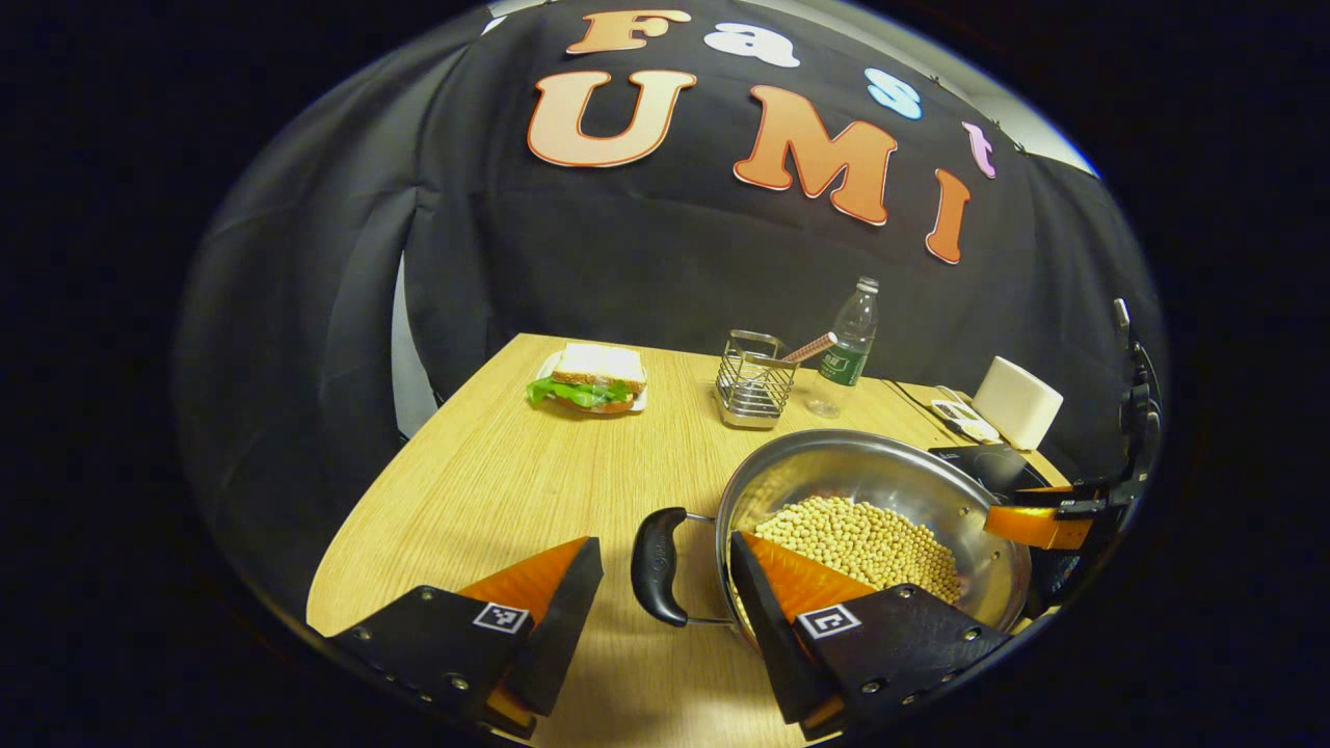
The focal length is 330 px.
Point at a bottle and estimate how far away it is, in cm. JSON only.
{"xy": [856, 320], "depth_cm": 41.1}
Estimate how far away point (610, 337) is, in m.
0.718
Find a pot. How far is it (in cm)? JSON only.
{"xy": [828, 463], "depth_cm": 25.5}
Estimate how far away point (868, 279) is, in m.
0.397
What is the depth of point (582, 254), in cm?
61.5
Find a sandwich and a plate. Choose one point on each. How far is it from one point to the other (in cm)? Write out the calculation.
Sandwich: pixel (593, 382), depth: about 36.9 cm
Plate: pixel (639, 398), depth: about 40.8 cm
Difference in the image plane: about 5.4 cm
Depth difference = 40.8 - 36.9 = 3.9 cm
Total distance = sqrt(difference in the image plane^2 + depth difference^2) = sqrt(5.4^2 + 3.9^2) = 6.7 cm
